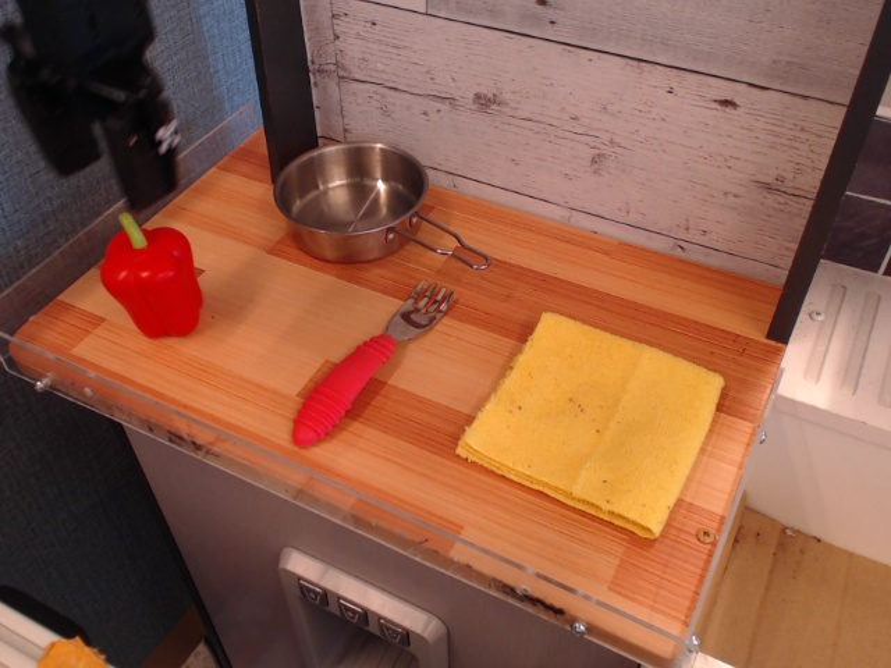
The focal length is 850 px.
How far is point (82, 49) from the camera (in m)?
0.36
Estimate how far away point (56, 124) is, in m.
0.41
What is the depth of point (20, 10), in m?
0.35
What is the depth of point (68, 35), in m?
0.35
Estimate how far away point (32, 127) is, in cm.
40.0
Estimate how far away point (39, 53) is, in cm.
36.3
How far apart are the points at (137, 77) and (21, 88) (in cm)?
7.0
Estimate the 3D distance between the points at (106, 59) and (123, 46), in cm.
1.0
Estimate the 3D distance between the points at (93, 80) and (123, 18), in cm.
3.3
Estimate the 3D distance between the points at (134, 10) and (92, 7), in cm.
2.1
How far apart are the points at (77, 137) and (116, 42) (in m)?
0.07
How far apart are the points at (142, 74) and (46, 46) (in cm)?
4.2
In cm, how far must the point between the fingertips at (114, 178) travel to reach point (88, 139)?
2.8
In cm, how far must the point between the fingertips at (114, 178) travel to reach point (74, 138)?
2.9
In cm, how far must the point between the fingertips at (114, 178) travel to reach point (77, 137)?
2.9
